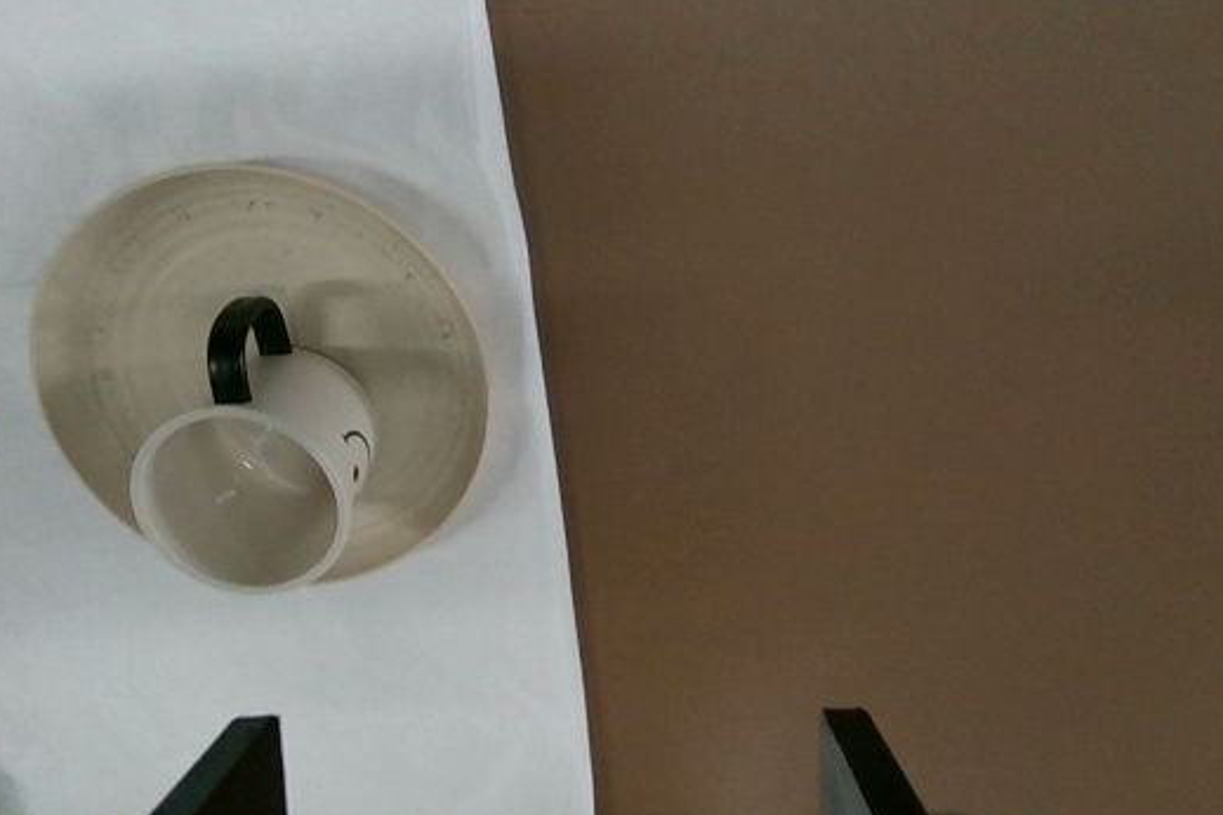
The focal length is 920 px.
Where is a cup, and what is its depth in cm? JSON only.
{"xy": [248, 481], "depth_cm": 48.8}
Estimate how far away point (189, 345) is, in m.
0.460
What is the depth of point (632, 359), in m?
0.473
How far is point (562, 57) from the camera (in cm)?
41.5
